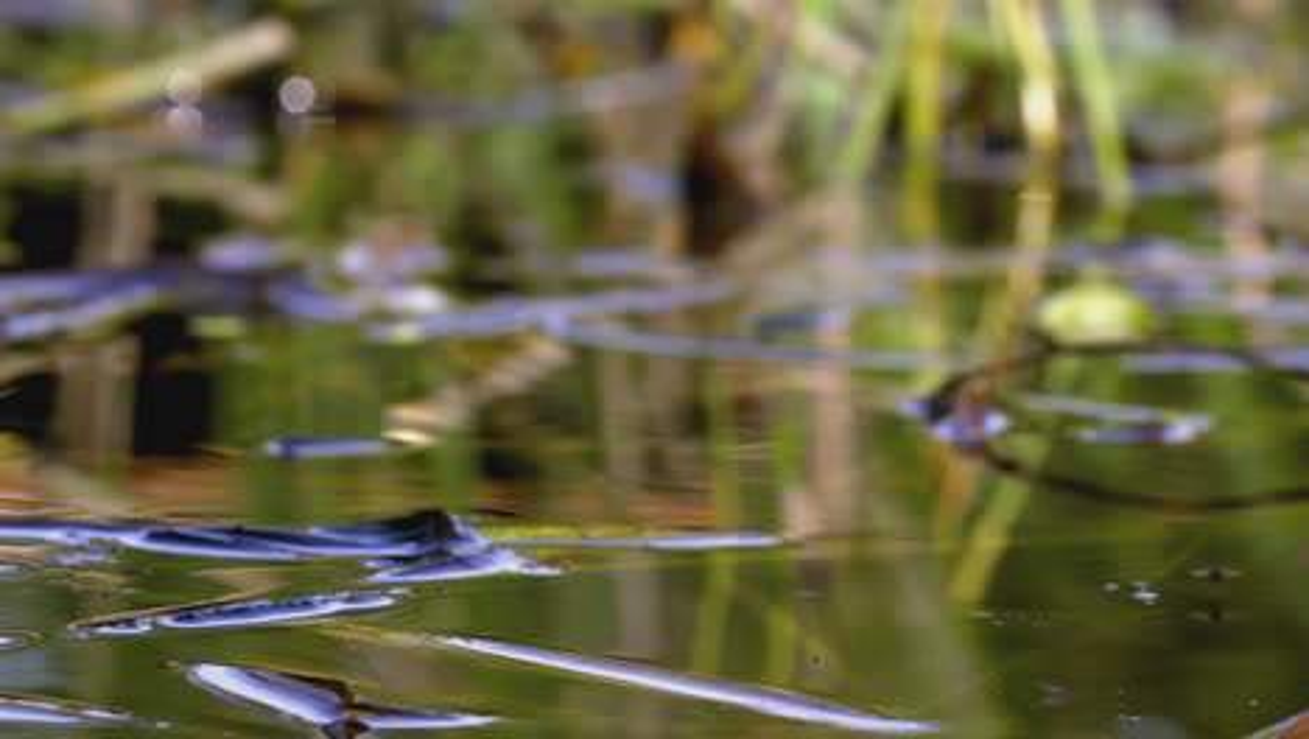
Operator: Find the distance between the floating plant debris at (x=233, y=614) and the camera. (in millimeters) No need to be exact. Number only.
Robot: 679
